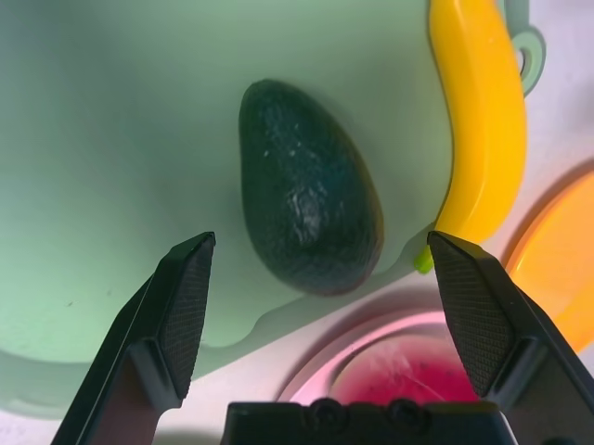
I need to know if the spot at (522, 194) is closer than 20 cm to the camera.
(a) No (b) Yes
a
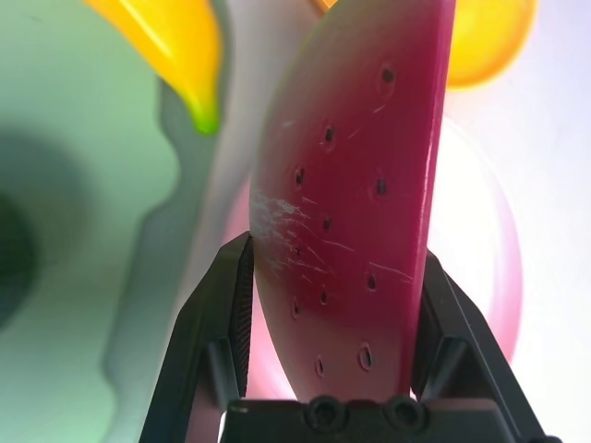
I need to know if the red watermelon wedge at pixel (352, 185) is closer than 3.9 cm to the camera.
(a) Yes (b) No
b
